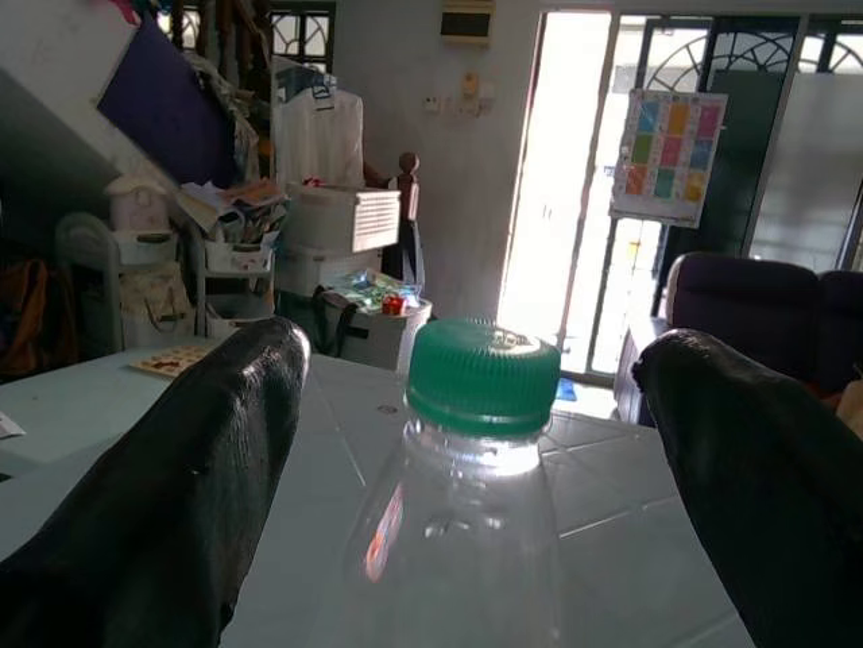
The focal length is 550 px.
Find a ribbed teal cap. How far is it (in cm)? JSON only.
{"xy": [483, 378], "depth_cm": 10.0}
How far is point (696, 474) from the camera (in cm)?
8.3
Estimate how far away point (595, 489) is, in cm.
49.1
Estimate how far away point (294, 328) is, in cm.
10.3
